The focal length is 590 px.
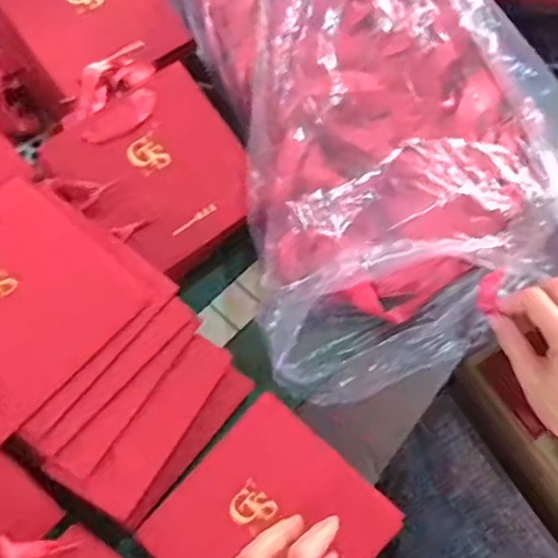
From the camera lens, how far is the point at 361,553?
412 mm

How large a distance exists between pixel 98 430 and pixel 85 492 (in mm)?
42

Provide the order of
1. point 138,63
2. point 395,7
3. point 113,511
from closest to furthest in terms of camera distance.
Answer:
1. point 113,511
2. point 395,7
3. point 138,63

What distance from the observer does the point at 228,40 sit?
0.548 metres

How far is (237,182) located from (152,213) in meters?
0.077

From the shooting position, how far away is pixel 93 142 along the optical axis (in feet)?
1.630

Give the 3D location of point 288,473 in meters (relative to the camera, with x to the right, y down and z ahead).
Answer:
(0.008, 0.147, 0.445)

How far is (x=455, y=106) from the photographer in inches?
19.57

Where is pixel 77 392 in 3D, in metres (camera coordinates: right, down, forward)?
(-0.142, 0.081, 0.430)

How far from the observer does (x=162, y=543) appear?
1.416 ft

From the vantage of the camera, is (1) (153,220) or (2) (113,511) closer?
(2) (113,511)

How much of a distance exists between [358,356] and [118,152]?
26.3 centimetres

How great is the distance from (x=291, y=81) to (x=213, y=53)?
0.124 m

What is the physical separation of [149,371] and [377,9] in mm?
344

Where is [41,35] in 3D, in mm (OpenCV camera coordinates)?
(-220, -228, 567)

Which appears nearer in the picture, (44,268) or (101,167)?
(44,268)

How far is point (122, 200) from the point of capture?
49.8cm

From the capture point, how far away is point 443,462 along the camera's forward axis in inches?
21.09

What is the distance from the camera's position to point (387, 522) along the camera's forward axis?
1.396 ft

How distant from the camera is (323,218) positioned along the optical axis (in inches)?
17.88

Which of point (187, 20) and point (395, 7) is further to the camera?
point (187, 20)

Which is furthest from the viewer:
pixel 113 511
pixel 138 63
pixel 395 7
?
pixel 138 63

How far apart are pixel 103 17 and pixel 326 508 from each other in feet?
1.609
